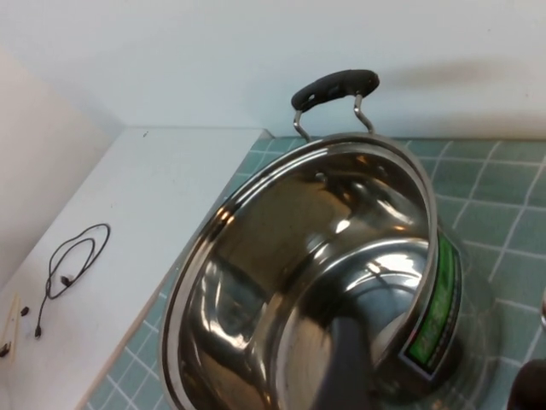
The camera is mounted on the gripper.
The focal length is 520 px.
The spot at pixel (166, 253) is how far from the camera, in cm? 72.6 centimetres
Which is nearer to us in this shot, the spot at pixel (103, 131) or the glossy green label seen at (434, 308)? the glossy green label seen at (434, 308)
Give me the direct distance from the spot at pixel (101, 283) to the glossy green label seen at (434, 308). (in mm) 632 millimetres
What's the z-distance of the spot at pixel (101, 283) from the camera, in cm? 80.5 centimetres
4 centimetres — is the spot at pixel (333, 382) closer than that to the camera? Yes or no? no
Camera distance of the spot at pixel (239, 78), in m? 0.661 metres
